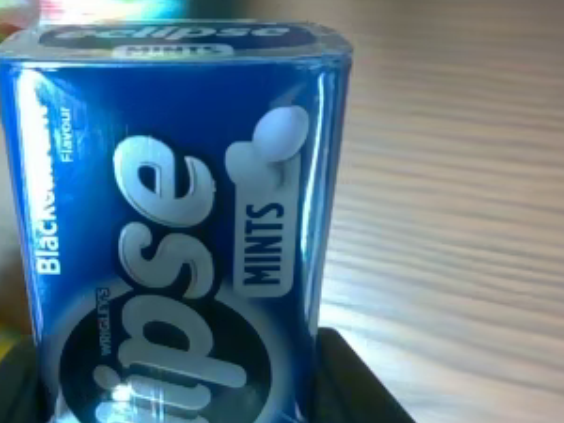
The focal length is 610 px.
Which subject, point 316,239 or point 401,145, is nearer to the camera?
point 316,239

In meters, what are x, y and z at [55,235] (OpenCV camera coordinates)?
(-0.025, 0.003, 0.066)

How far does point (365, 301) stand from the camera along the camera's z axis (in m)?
0.240

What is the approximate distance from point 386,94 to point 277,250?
16.7 cm

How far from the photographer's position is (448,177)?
0.229 metres

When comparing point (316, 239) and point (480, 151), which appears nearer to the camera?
point (316, 239)

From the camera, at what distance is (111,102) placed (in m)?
0.060

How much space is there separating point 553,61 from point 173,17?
0.127 meters

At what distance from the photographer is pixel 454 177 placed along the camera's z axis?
9.01 inches

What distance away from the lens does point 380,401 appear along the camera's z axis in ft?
0.237

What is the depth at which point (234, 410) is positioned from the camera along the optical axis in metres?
0.075

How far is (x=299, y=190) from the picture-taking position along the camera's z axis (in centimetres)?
6.6

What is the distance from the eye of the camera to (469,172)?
0.749 ft

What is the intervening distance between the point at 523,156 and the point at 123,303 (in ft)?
0.615

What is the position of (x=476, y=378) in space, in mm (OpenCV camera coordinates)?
(68, 60, 243)

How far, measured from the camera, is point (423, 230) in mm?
233

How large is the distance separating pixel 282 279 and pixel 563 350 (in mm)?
197

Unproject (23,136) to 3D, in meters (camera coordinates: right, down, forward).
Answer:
(-0.028, -0.008, 0.061)

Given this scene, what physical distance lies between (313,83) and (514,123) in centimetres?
18.0

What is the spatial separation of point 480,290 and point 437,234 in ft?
0.081

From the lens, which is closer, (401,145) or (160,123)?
(160,123)
